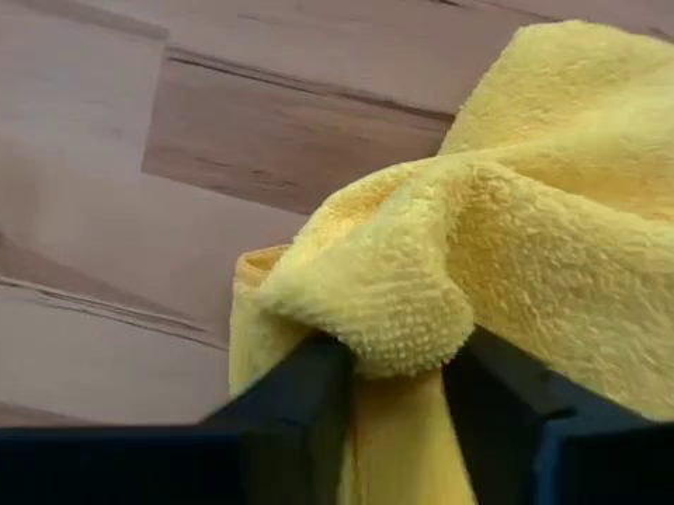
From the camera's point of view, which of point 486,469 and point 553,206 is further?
point 553,206

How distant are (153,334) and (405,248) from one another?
10.9 cm

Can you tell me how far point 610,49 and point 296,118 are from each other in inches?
3.58

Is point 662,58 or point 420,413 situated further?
point 662,58

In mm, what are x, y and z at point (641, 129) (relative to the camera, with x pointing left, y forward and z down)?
(-76, 110, -31)

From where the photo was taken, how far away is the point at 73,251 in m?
0.152

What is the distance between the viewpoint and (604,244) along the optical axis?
0.097 meters

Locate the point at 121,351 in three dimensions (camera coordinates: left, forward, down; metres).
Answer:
(0.074, 0.159, 0.034)

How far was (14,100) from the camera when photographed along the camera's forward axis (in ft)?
0.468

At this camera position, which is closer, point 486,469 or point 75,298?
point 486,469

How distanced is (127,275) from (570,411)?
13.9cm

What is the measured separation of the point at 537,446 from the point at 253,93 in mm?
125

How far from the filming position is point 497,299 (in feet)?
0.334

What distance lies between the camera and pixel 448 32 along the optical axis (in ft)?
0.467

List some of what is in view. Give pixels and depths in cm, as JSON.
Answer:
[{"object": "yellow towel", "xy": [575, 240], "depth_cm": 9.7}]

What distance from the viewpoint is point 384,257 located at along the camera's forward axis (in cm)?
8.5

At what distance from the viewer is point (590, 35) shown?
121 mm

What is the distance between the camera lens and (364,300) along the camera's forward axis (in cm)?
8.4
